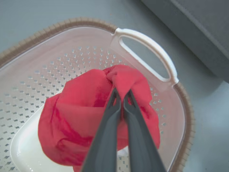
Prompt: Find the real distance, not the image one, between the point at (42, 60) and the point at (209, 83).
A. 924 mm
B. 431 mm
Response: B

Prompt: So how far is the handle at (140, 38) from the point at (63, 7)?
A. 138 mm
B. 325 mm
C. 500 mm
D. 212 mm
Response: B

Prompt: Looking at this photo, is the point at (209, 83) farther from the camera than the handle at (140, 38)?
A. Yes
B. No
Response: A

